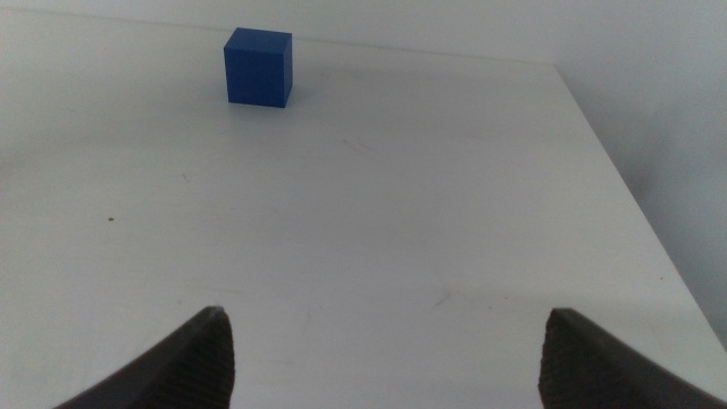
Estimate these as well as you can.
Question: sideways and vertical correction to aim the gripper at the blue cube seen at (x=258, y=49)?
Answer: 0.097 m to the left, then 0.047 m up.

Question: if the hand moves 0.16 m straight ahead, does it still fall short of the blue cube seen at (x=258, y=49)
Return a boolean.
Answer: True

